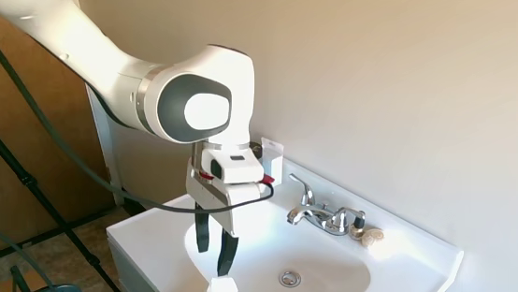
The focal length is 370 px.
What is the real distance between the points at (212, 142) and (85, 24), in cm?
21.0
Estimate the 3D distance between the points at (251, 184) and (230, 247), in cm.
11.5
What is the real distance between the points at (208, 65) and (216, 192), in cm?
18.8
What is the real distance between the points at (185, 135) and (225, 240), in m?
0.187
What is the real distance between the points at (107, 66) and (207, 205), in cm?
24.3
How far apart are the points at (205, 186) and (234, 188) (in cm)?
10.3
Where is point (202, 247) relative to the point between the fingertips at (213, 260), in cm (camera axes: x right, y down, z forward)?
-2.5, -2.0, 2.6
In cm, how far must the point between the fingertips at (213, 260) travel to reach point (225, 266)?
5.3
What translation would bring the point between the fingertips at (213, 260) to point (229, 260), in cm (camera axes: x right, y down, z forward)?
3.4, -0.8, -4.7
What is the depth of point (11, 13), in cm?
31.4
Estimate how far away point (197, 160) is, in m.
0.553
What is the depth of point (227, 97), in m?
0.481
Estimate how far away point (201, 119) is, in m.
0.459
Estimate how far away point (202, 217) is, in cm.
65.0
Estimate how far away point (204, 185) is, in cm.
60.6
